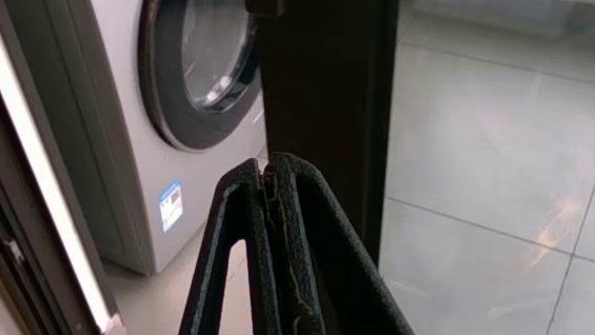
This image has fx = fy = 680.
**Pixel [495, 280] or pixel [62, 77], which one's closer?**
pixel [62, 77]

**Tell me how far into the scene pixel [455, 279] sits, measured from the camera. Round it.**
1.3 m

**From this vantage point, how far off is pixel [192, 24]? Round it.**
1.2 m

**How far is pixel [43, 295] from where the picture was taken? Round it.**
1.1 m

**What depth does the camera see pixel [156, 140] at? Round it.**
1.2 m

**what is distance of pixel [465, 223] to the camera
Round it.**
1.4 m

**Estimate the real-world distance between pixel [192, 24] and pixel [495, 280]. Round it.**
0.7 m

